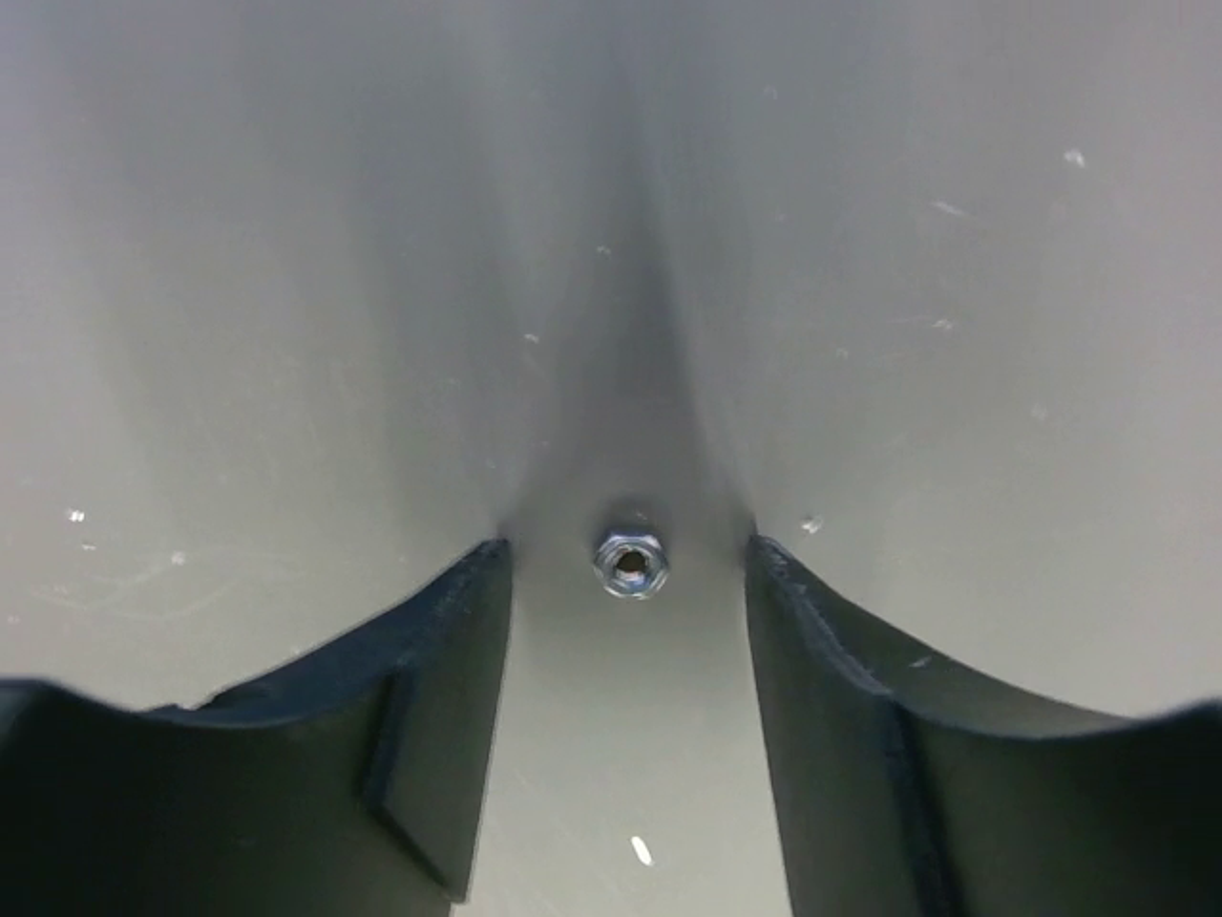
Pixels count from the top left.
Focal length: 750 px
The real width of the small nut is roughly 15 millimetres.
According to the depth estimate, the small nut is 151 millimetres from the camera.
